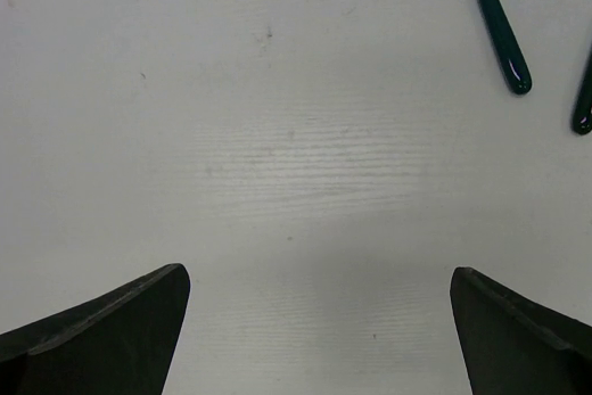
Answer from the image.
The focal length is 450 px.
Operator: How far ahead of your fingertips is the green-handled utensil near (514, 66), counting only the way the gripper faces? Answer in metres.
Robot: 0.190 metres along the approach axis.
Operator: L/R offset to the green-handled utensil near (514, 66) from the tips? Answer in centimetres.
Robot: I'd say 12.4 centimetres to the right.
